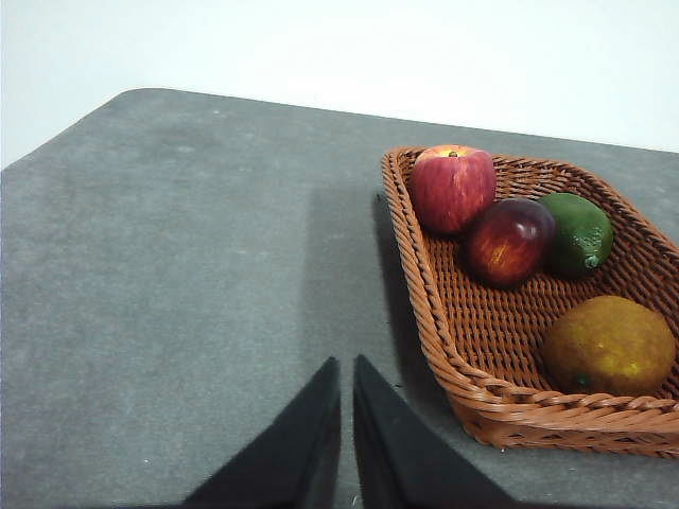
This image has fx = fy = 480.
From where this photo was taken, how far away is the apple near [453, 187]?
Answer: ~370 mm
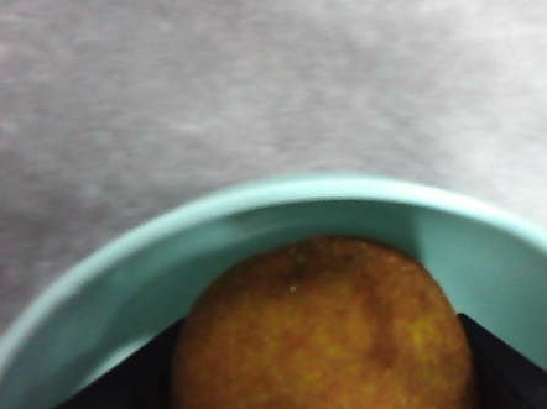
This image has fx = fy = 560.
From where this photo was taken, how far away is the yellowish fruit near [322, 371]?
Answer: ~84 mm
